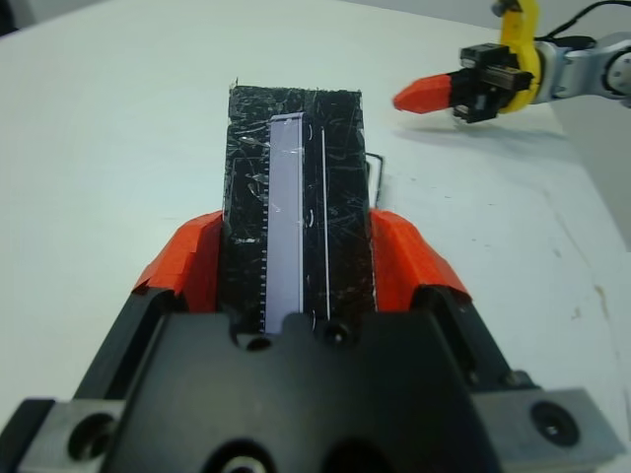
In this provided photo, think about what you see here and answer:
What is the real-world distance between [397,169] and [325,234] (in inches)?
7.49

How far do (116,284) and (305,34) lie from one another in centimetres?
50.4

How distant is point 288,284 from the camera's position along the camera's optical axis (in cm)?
10.4

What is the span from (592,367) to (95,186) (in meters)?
0.351

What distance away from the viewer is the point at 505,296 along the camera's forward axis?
0.628 feet

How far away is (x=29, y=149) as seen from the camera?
0.253 meters

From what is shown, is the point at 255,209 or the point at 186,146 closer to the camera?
the point at 255,209

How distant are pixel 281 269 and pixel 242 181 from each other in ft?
0.129

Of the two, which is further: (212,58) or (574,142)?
(212,58)

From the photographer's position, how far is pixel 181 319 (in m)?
0.058

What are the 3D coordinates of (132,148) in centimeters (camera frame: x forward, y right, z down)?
(26.3, -14.7, -8.9)

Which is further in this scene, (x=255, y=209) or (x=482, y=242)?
(x=482, y=242)

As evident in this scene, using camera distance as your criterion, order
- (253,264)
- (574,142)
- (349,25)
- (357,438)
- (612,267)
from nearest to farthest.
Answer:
(357,438) → (253,264) → (612,267) → (574,142) → (349,25)

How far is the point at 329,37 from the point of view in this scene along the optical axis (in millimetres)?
489

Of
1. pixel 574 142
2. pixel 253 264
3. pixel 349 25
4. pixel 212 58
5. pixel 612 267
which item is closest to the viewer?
pixel 253 264

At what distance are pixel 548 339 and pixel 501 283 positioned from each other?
0.041 m

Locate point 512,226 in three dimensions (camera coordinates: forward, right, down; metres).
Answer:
(0.234, 0.170, -0.018)

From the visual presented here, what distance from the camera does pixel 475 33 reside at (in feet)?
1.774

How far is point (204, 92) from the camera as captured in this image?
1.113 feet

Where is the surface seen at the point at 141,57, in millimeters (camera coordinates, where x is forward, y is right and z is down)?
(391, -208, -254)

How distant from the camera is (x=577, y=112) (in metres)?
0.377

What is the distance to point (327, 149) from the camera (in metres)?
0.121

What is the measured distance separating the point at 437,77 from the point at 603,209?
0.623 ft
